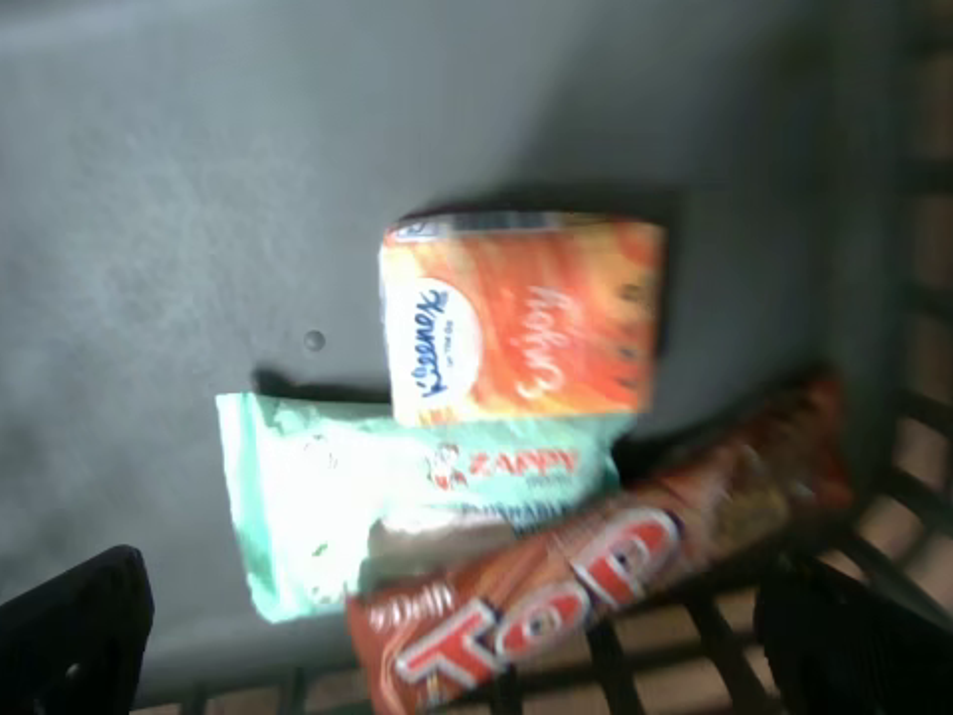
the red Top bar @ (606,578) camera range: 0.188 meters
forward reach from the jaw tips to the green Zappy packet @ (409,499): 0.085 meters
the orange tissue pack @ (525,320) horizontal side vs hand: Right
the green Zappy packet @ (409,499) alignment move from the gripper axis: Left: 0.012 meters; down: 0.051 meters
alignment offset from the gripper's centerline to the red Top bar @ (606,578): Right: 0.046 meters; down: 0.068 meters
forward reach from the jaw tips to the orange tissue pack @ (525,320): 0.078 meters
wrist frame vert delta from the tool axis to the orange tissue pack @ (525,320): Up: 0.010 meters
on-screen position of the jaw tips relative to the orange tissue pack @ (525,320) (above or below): Below
